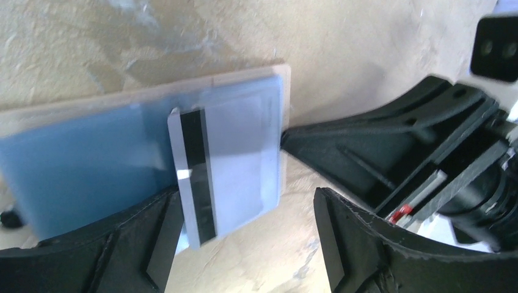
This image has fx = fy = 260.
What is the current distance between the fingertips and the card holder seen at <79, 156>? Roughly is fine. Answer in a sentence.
That's about 82 mm.
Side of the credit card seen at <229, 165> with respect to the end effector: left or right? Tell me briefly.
left
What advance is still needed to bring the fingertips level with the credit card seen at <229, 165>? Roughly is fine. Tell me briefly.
Approximately 16 mm.
